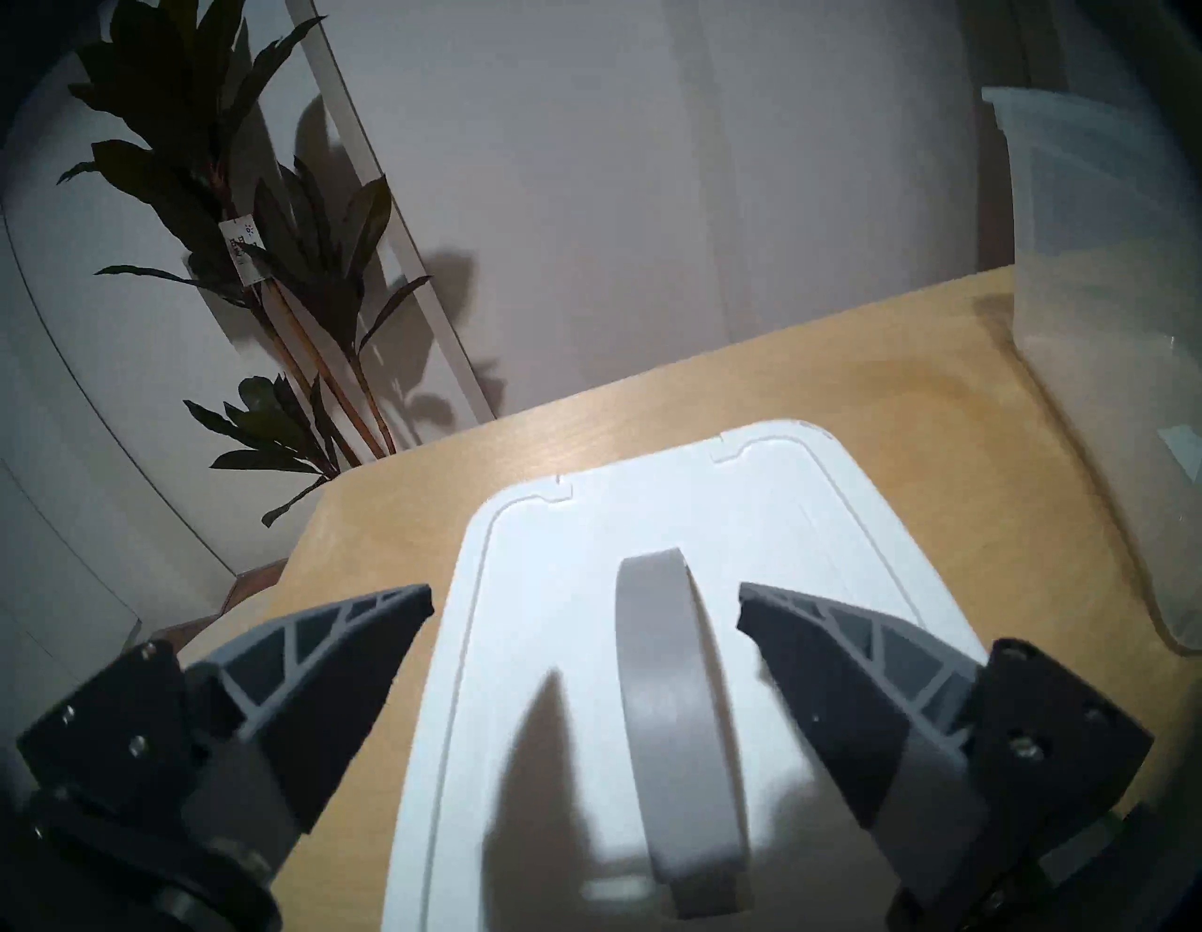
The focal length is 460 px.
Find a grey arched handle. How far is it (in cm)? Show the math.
Location: (675, 684)
Opposite edges: (627, 744), (728, 726)
Size in pixels = sqrt((728 - 627)**2 + (744 - 726)**2) = 103 px
True size ~ 2.6 cm
Distance = focal length * true size / size in pixels = 460 * 2.6 / 103 = 11.6 cm
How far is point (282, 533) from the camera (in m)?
1.597
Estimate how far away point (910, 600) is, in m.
0.154
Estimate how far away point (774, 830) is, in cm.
11.7
